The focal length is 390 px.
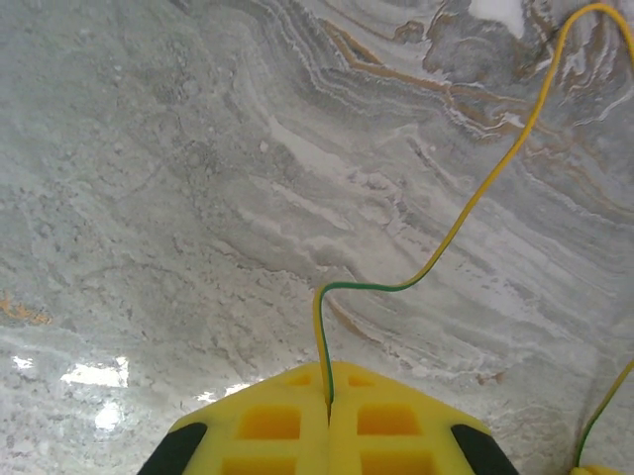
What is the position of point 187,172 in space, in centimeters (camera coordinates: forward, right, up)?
(10.4, -3.6, 1.8)

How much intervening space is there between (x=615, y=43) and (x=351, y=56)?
0.100 metres

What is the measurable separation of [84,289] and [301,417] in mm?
70

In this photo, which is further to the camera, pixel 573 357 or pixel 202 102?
pixel 573 357

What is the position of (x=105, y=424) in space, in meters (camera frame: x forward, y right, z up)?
(0.107, -0.060, -0.052)

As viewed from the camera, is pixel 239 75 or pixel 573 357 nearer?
pixel 239 75

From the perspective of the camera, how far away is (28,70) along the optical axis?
9.2 centimetres

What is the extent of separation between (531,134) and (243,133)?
9.7 cm

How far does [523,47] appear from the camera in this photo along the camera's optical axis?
0.127 m

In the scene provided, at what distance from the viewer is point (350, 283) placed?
0.121 m

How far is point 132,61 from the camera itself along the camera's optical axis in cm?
9.8

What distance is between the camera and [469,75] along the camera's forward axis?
12.3cm

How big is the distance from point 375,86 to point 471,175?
43mm

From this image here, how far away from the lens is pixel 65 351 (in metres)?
0.102

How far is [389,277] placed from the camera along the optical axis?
12.4cm

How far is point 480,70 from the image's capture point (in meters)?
0.124

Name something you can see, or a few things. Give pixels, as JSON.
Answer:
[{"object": "yellow wire", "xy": [466, 213]}]

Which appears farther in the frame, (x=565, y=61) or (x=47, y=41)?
(x=565, y=61)
